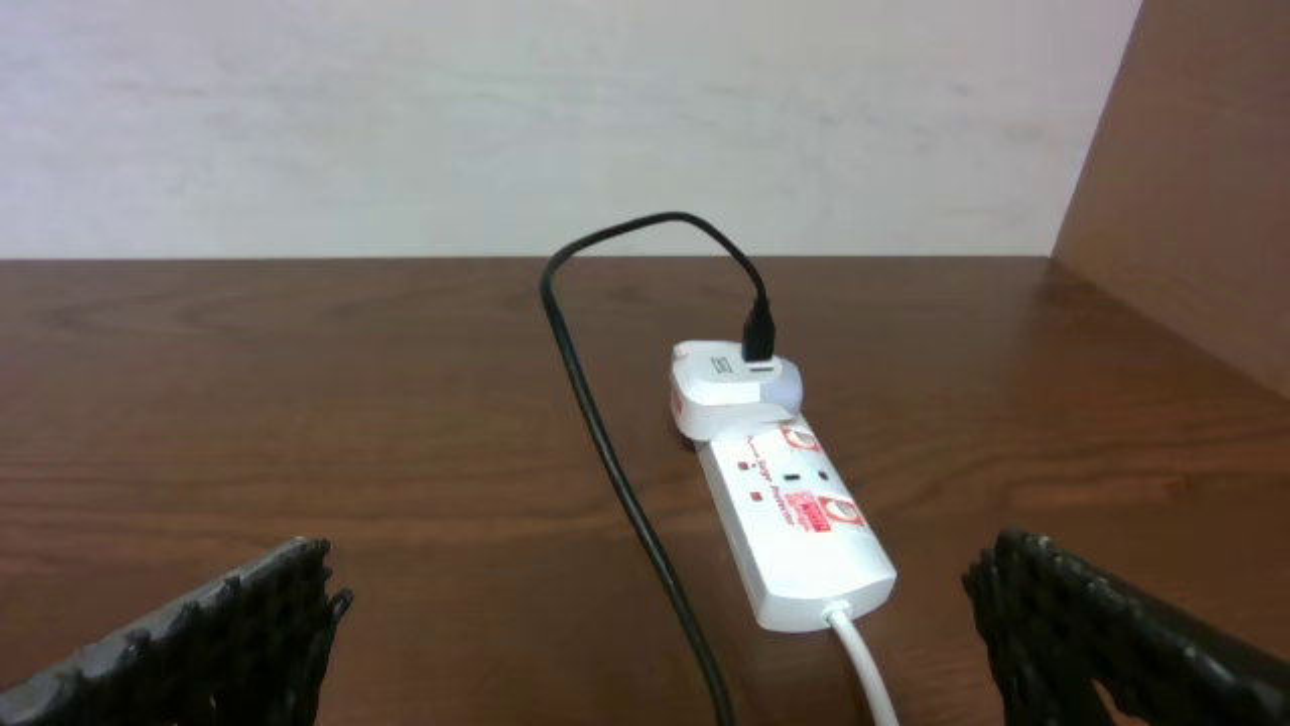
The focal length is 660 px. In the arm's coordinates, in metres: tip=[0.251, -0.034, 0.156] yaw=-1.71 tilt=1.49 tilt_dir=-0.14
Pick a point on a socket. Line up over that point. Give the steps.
Socket: at (795, 513)
Going straight down, the gripper lands: below the picture
Offset right in the picture ≈ 0.077 m
Offset up in the picture ≈ 0.165 m
Picture right, in the arm's axes = (cos(yaw), sin(yaw)) = (cos(-1.71), sin(-1.71)) = (-0.139, -0.990)
Picture up, in the arm's axes = (-sin(yaw), cos(yaw)) = (0.990, -0.139)
Move = offset right × picture right + offset up × picture up = 0.077 × (-0.139, -0.990) + 0.165 × (0.990, -0.139) = (0.153, -0.099) m
New position = tip + move = (0.251, -0.034) + (0.153, -0.099) = (0.404, -0.133) m
Distance to move = √(0.153² + (-0.099)²) = 0.182 m
Lined up before moving (within 0.02 m)? 0.182 ≥ 0.02, so no
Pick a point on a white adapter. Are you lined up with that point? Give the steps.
White adapter: at (720, 384)
Going straight down, the gripper lands: below the picture
Offset right in the picture ≈ 0.045 m
Offset up in the picture ≈ 0.227 m
Picture right, in the arm's axes = (cos(yaw), sin(yaw)) = (cos(-1.71), sin(-1.71)) = (-0.139, -0.990)
Picture up, in the arm's axes = (-sin(yaw), cos(yaw)) = (0.990, -0.139)
Move = offset right × picture right + offset up × picture up = 0.045 × (-0.139, -0.990) + 0.227 × (0.990, -0.139) = (0.218, -0.076) m
New position = tip + move = (0.251, -0.034) + (0.218, -0.076) = (0.469, -0.110) m
Distance to move = √(0.218² + (-0.076)²) = 0.231 m
Lined up (within 0.02 m)? 0.231 ≥ 0.02, so no
